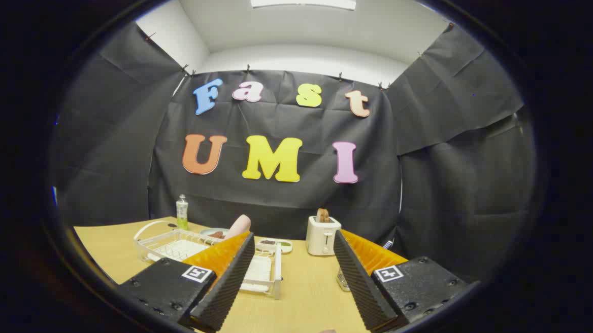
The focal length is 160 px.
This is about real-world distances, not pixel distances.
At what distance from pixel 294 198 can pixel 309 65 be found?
1312mm

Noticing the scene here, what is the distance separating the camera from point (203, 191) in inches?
34.96

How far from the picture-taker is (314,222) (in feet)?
2.044

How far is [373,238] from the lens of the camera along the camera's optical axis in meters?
0.913

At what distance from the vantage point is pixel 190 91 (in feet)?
3.282

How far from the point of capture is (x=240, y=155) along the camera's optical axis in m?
0.974

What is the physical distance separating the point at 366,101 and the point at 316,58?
0.698 meters

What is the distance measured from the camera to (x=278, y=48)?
1.221 meters

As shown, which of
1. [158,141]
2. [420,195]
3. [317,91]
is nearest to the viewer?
[420,195]

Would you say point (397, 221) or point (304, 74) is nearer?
point (397, 221)

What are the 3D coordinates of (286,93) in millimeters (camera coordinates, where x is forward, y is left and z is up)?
(1102, 77, 629)

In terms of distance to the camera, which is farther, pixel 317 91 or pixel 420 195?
pixel 317 91

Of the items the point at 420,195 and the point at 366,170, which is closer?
the point at 420,195

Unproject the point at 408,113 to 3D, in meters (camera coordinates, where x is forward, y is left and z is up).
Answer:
(0.902, -0.802, 0.437)

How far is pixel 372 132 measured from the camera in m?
1.076

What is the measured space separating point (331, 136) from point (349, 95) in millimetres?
484

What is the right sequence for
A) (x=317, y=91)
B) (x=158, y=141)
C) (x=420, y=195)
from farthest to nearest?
(x=317, y=91) > (x=158, y=141) > (x=420, y=195)

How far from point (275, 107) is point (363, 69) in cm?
105.0

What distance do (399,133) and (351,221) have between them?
32.24 inches

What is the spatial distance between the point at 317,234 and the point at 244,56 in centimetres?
172.8

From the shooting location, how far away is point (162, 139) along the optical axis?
34.02 inches

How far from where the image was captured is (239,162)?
0.965 m

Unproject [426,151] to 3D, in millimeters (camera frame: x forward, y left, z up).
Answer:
(747, -779, 110)
